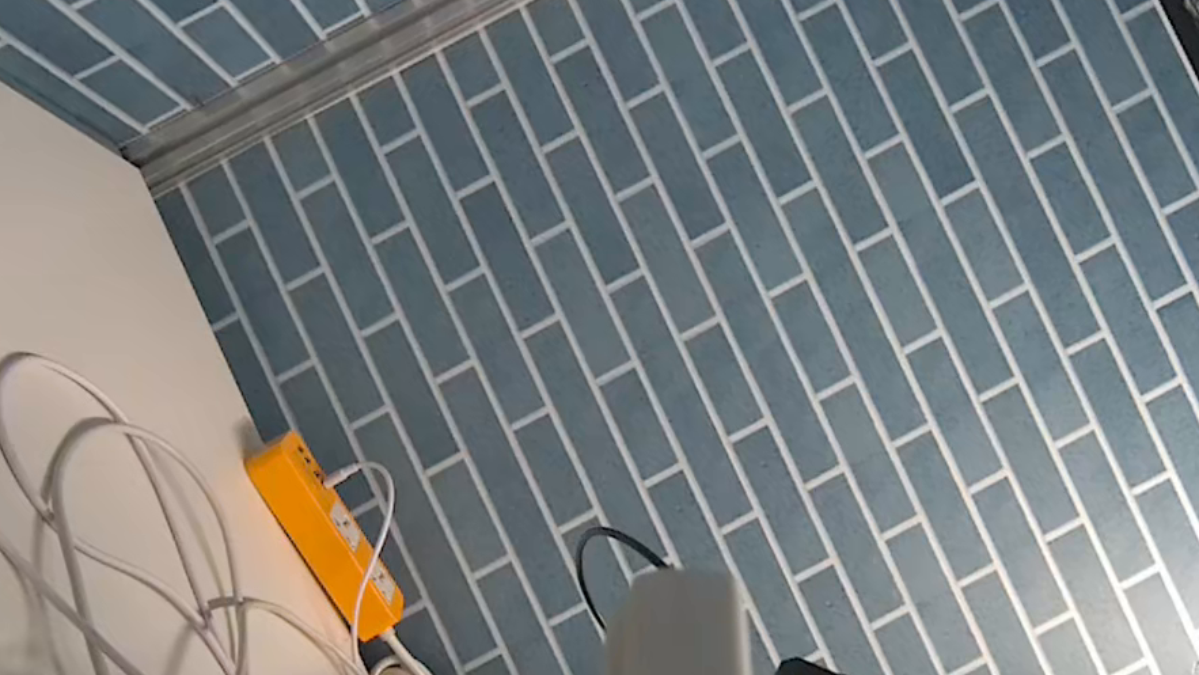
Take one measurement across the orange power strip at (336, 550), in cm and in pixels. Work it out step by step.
Physical size ≈ 15.8 cm
Edge pixels: (267, 447), (389, 629)
Size in the image = sqrt((389 - 267)^2 + (629 - 447)^2) = 219 px
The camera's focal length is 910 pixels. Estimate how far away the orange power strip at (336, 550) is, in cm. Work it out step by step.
Depth = focal length * physical size / size in the image = 910 * 15.8 / 219 = 65.7 cm
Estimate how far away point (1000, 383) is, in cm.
76.9
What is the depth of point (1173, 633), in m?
0.77
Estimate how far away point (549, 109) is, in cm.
76.8
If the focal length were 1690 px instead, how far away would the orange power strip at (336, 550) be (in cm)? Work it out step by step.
Depth = focal length * physical size / size in the image = 1690 * 15.8 / 219 = 121.9 cm
